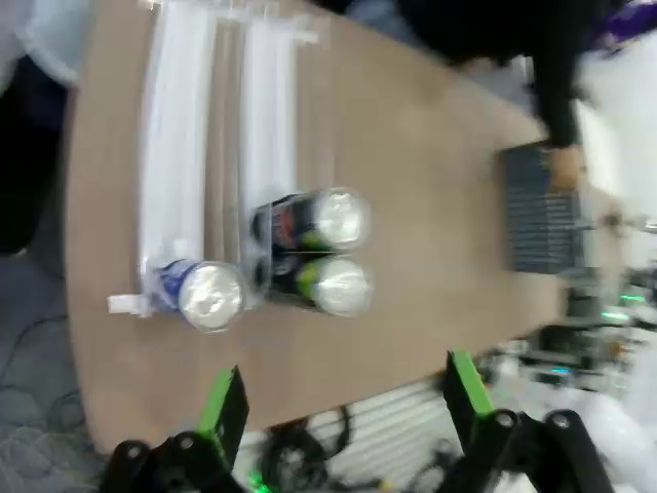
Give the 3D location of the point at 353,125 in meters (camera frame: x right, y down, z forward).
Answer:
(0.036, -0.184, 0.522)

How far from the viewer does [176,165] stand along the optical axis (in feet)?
1.199

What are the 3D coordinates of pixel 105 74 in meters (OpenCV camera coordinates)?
(-0.241, -0.191, 0.318)

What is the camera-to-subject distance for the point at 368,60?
54.3 cm

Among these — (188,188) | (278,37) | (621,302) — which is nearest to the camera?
(188,188)

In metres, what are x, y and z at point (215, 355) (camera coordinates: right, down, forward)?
(-0.128, 0.116, 0.396)

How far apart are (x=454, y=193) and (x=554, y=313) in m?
0.603

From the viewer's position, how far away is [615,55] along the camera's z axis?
2.715 metres

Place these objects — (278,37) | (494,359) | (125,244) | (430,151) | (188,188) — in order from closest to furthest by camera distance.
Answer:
(125,244)
(188,188)
(278,37)
(430,151)
(494,359)

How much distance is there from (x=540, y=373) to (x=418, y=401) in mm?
2158

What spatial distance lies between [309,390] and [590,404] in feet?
2.294

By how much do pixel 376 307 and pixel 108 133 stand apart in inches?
16.46

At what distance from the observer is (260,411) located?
0.427 metres

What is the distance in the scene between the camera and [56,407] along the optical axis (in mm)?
932

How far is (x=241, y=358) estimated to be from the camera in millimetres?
415

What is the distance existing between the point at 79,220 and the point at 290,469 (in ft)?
1.731

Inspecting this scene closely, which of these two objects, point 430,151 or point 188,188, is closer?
point 188,188

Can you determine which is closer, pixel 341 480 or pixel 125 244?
pixel 125 244

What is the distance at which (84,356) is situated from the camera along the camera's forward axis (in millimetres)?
312

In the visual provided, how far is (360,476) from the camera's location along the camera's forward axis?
689 mm

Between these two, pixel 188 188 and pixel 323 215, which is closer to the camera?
pixel 323 215

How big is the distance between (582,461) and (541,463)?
16 mm

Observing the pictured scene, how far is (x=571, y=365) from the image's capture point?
217.4 centimetres
